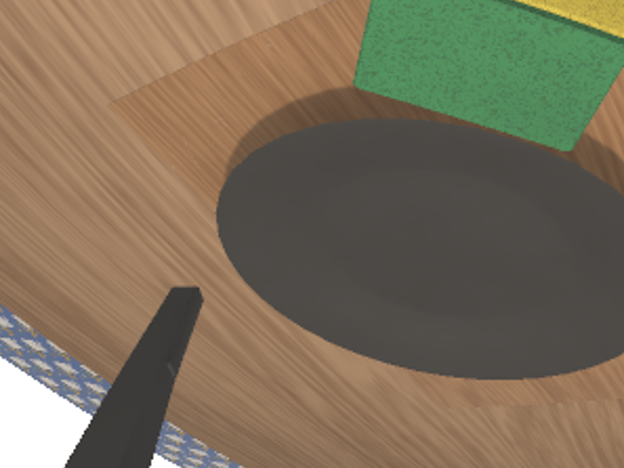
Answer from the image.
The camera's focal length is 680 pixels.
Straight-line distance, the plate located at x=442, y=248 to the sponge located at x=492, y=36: 19.0 cm.
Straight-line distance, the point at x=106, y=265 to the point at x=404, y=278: 26.7 cm.
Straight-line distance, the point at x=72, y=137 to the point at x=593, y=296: 33.8 cm.
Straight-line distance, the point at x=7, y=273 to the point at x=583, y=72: 60.8 cm.
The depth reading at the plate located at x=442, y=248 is 39.1 cm.
